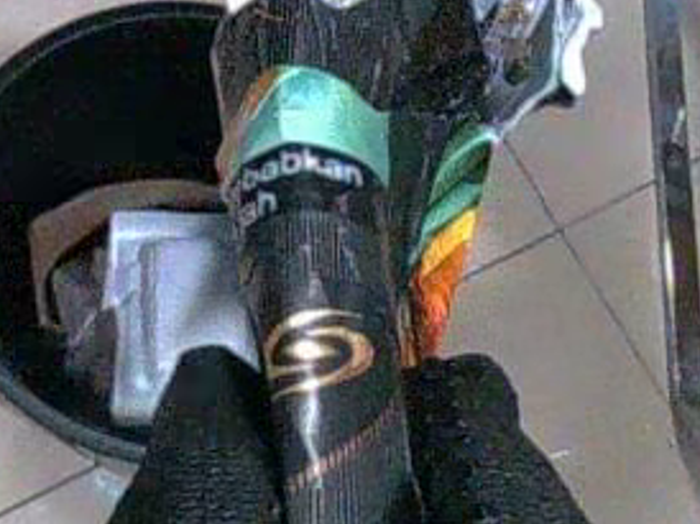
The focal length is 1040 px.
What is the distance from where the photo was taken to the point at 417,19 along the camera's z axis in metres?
0.114

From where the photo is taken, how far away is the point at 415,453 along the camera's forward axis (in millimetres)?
81

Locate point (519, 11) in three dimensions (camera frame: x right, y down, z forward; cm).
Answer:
(1.9, -2.8, 12.2)

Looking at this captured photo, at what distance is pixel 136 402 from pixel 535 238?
13.79 inches

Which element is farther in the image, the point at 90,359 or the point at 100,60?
the point at 90,359

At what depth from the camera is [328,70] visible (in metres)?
0.104

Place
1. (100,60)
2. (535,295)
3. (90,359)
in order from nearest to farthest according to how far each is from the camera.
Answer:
(100,60), (90,359), (535,295)

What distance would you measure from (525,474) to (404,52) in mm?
53

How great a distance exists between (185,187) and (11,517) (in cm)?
25.5

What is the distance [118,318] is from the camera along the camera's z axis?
0.673 metres

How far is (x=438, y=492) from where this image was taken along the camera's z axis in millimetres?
76

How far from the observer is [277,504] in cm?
7.1

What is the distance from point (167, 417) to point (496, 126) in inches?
2.48

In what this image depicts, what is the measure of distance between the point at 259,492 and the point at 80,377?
645 millimetres

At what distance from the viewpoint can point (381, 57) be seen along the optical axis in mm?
110

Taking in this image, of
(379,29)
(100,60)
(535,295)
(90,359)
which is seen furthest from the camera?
(535,295)

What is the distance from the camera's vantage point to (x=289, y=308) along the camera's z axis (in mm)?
83

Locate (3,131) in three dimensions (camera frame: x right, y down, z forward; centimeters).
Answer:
(-18.2, -6.9, 53.8)

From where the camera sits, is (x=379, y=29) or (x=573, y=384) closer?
(x=379, y=29)

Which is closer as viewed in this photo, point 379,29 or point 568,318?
point 379,29

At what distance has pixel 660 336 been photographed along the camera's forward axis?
83.0cm

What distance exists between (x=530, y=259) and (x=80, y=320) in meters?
0.353

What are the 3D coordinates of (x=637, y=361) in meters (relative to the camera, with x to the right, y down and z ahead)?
(0.219, 0.077, 0.820)
